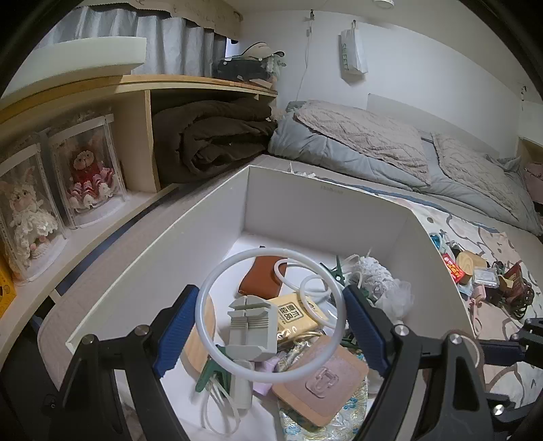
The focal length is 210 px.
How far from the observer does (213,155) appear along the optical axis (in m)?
0.456

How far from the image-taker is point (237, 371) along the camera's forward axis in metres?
0.083

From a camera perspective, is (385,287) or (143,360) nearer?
(143,360)

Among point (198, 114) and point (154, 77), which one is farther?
point (198, 114)

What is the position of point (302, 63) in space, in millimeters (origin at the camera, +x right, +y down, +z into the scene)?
(200, -1028, 948)

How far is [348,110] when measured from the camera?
0.892m

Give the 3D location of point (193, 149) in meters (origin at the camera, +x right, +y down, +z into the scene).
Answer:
(-0.160, -0.177, 0.395)

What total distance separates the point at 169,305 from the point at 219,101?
52.2 centimetres

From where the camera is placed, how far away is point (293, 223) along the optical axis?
328 mm

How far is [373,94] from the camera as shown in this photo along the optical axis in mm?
927

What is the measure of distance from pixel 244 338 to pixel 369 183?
777 millimetres

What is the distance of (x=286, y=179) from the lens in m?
0.298

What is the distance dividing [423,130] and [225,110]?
3.915ft

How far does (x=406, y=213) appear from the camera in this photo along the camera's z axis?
266 millimetres

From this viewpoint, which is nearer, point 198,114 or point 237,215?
point 237,215

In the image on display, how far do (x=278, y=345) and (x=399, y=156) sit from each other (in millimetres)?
927

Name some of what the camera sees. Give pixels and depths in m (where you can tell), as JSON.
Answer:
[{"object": "thin white ring", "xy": [332, 298]}, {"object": "open white box", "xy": [326, 210], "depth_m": 0.304}, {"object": "wooden shelf", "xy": [136, 143], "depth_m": 0.370}]

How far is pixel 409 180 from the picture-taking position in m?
0.741
